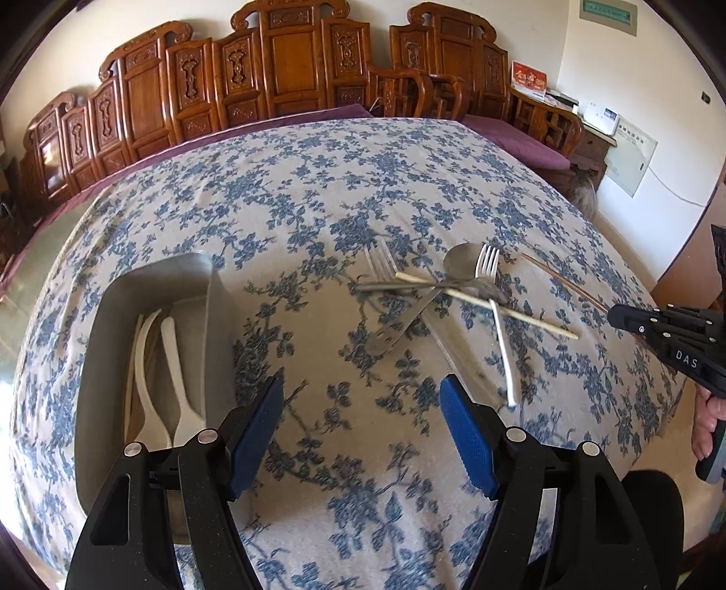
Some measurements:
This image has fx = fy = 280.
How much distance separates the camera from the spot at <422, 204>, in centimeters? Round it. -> 33 centimeters.
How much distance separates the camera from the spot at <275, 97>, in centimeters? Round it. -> 91 centimeters.
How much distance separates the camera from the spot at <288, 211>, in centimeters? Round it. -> 32 centimeters.
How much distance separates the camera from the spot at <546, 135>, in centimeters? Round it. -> 96 centimeters.
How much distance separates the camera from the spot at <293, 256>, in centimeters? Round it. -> 27 centimeters.
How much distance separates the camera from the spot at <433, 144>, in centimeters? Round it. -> 48 centimeters.
